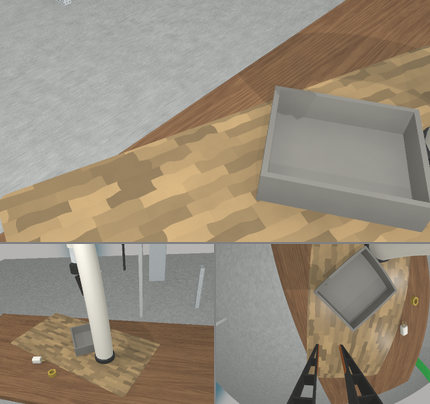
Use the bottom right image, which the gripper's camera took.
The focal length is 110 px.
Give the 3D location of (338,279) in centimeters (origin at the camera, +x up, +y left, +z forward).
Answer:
(12.4, -4.2, 27.5)

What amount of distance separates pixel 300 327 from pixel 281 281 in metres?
0.156

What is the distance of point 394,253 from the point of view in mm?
155

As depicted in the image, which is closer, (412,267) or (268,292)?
(412,267)

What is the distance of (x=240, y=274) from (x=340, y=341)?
144.3 centimetres

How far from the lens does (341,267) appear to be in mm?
227

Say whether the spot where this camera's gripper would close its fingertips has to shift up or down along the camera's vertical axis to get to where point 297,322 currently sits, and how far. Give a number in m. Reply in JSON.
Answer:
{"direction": "up", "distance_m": 0.029}

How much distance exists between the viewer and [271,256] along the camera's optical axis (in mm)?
933

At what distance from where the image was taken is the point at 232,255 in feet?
2.779

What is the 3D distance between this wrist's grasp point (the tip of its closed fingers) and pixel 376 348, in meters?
0.336

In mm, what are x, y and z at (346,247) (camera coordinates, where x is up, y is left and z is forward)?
(216, -65, 240)

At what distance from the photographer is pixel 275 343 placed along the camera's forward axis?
4.488ft

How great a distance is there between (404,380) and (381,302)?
66.6cm

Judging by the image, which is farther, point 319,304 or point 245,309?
point 245,309

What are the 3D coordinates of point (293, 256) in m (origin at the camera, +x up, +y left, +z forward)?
(0.189, 0.083, 0.248)

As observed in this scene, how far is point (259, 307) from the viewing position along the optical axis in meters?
1.163

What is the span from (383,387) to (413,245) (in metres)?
0.712

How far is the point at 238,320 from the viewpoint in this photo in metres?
1.216

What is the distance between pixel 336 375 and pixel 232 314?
1.612 m

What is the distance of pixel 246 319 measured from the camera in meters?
1.215

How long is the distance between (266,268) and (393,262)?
121.7 cm

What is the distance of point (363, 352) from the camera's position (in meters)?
0.381

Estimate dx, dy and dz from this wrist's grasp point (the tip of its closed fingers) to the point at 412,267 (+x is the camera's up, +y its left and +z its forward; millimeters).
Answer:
(232, -318, 135)

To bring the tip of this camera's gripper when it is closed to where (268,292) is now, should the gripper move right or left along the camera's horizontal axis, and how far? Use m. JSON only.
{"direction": "left", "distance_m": 0.638}
